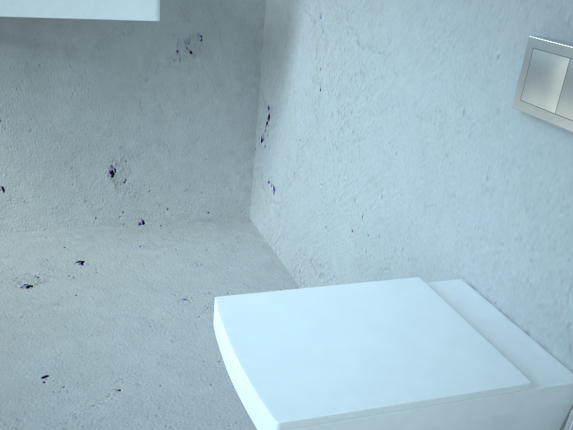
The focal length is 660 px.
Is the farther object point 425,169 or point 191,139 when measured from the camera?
point 191,139

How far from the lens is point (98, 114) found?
6.36ft

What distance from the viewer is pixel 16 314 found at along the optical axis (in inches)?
62.3

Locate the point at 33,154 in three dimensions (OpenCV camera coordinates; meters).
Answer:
(-0.74, -0.18, 1.91)

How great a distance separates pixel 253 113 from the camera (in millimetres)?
2106

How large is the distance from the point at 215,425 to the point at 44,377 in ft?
1.29

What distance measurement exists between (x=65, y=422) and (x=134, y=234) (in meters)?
0.86

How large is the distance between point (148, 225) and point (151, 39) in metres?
0.58

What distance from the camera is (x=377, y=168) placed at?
55.0 inches

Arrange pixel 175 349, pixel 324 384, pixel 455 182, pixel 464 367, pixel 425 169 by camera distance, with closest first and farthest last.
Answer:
pixel 324 384 → pixel 464 367 → pixel 455 182 → pixel 425 169 → pixel 175 349

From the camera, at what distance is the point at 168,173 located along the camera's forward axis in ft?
6.85

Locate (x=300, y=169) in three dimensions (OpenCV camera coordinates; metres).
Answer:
(0.04, -0.12, 1.80)

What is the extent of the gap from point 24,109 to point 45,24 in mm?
245

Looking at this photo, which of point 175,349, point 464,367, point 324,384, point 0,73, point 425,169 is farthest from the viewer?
point 0,73

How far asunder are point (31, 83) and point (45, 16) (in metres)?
0.47

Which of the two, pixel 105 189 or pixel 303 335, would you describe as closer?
pixel 303 335

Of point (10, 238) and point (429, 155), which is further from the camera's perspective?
point (10, 238)

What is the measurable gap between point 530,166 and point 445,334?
27 centimetres

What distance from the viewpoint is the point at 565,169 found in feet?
2.98

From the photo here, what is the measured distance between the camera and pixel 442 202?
3.87 feet

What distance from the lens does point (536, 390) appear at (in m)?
0.87

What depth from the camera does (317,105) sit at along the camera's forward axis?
1667mm

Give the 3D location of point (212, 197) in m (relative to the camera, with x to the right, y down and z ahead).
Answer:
(-0.24, -0.06, 2.17)
